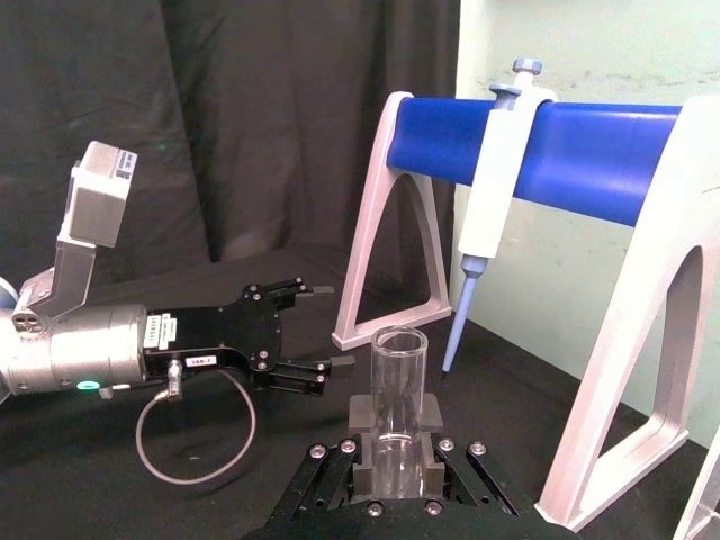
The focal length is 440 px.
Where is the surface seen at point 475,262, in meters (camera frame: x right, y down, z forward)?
(0.085, -0.006, 0.326)

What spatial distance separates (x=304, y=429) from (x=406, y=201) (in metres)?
0.581

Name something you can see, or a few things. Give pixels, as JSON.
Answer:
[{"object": "test tube", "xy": [397, 388]}]

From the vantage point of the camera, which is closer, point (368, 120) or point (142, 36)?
point (142, 36)

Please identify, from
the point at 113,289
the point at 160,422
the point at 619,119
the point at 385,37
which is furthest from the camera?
the point at 385,37

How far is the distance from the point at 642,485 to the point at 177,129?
2.262 ft

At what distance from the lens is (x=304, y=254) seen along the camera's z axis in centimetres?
78.5

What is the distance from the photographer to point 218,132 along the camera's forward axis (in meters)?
0.693

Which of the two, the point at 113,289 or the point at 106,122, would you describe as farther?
the point at 113,289

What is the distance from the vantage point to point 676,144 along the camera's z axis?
0.232m

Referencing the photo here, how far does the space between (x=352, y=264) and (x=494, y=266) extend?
19.27 inches

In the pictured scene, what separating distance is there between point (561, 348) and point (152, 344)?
741 mm

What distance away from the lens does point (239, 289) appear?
66.4 cm

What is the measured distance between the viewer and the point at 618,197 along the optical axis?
0.866ft

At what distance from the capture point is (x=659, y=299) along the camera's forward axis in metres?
0.251

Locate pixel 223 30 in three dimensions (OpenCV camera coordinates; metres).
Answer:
(-0.200, -0.352, 0.645)

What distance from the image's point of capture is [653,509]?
32.3 cm

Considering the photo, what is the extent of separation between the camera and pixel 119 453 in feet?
1.219
